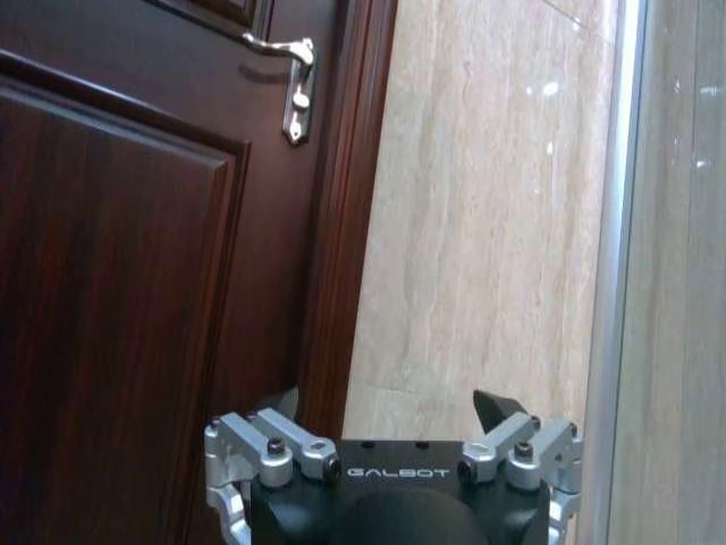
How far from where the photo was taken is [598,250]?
743 mm

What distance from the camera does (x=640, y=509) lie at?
0.749 meters

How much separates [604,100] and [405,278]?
1.798ft

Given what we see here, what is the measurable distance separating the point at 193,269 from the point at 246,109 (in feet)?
0.716

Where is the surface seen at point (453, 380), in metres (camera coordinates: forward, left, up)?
(0.613, -0.137, -0.126)

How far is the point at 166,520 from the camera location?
55.6 centimetres

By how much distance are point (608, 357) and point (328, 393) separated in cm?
54.9

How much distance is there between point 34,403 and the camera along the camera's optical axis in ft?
1.644

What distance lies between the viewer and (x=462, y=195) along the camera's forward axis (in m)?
0.634

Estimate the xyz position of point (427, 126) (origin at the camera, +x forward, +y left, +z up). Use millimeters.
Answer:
(615, -93, 196)

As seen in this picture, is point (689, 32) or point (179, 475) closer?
point (179, 475)

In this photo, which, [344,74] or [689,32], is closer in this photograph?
[344,74]

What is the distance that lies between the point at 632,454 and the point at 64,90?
44.06 inches

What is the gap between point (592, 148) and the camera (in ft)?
2.454

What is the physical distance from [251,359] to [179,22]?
1.394 ft

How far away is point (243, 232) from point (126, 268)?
17.4 cm

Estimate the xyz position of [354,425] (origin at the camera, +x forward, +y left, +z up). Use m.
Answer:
(0.551, 0.026, -0.164)

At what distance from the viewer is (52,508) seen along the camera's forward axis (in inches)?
20.01

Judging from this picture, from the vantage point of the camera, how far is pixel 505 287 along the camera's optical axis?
0.658 metres

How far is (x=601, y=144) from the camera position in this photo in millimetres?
759

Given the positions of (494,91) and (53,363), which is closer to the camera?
(53,363)

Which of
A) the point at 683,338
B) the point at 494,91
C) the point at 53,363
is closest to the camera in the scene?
the point at 53,363

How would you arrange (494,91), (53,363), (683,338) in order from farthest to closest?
(683,338) > (494,91) > (53,363)
